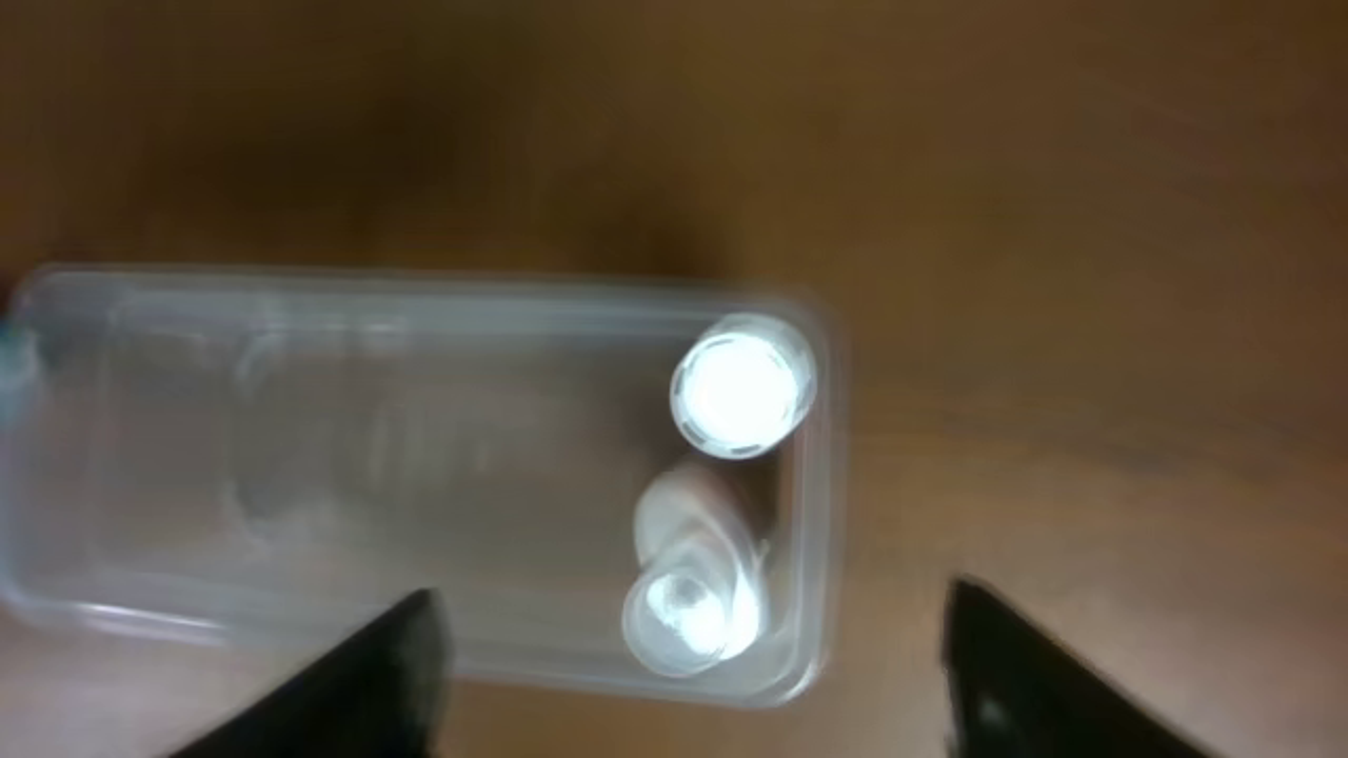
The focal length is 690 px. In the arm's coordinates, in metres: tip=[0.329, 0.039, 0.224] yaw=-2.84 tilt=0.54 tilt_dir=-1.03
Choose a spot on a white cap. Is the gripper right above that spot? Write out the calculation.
White cap: pixel (742, 388)
Going straight down, the gripper lands at: (728, 516)
Offset right in the picture ~ 0.006 m
Offset up in the picture ~ 0.041 m
Picture right, in the arm's axes = (cos(yaw), sin(yaw)) = (cos(-2.84), sin(-2.84)) = (-0.955, -0.297)
Picture up, in the arm's axes = (-sin(yaw), cos(yaw)) = (0.297, -0.955)
Move = offset right * picture right + offset up * picture up = 0.006 * (-0.955, -0.297) + 0.041 * (0.297, -0.955) = (0.006, -0.041) m
Target = tip + move = (0.329, 0.039) + (0.006, -0.041) = (0.335, -0.002) m
Distance to move = sqrt(0.006**2 + (-0.041)**2) = 0.041 m
Lined up (within 0.02 m)? 0.041 >= 0.02, so no
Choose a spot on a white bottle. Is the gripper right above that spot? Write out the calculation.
White bottle: pixel (687, 596)
Going straight down, the gripper lands at: (728, 516)
Offset right in the picture ~ -0.010 m
Offset up in the picture ~ -0.020 m
Picture right, in the arm's axes = (cos(yaw), sin(yaw)) = (cos(-2.84), sin(-2.84)) = (-0.955, -0.297)
Picture up, in the arm's axes = (-sin(yaw), cos(yaw)) = (0.297, -0.955)
Move = offset right * picture right + offset up * picture up = -0.010 * (-0.955, -0.297) + (-0.020) * (0.297, -0.955) = (0.004, 0.022) m
Target = tip + move = (0.329, 0.039) + (0.004, 0.022) = (0.333, 0.061) m
Distance to move = sqrt(0.004**2 + 0.022**2) = 0.022 m
Lined up (within 0.02 m)? 0.022 >= 0.02, so no
